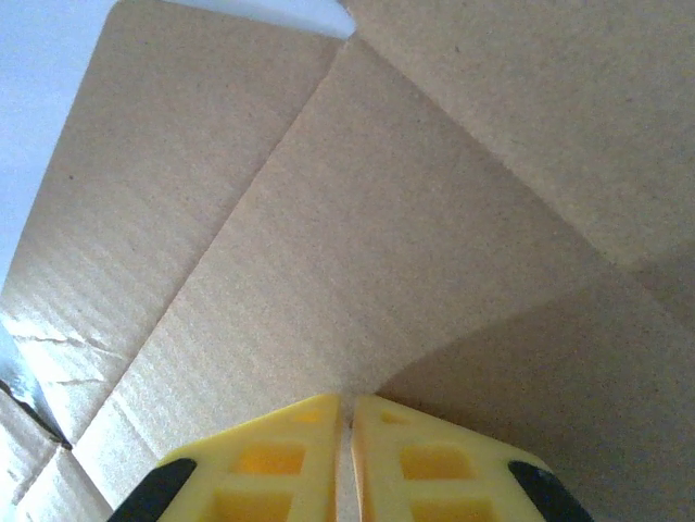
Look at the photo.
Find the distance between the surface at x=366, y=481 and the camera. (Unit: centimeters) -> 6.0 centimeters
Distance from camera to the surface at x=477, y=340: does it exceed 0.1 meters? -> no
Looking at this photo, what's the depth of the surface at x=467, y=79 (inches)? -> 2.9 inches
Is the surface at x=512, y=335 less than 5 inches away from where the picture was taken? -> yes
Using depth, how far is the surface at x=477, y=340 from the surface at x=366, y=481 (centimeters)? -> 3.3 centimeters
